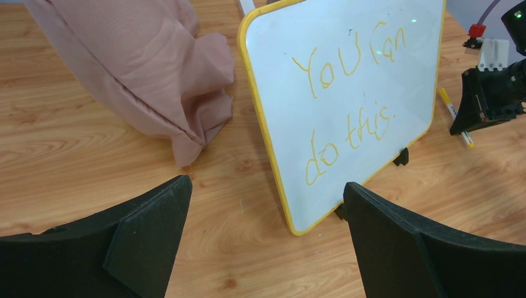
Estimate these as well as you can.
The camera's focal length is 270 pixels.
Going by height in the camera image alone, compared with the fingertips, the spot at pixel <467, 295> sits lower.
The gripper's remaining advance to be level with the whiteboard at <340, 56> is 19 cm.
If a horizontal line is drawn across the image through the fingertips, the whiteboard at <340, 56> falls above it.
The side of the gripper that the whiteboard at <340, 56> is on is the right.
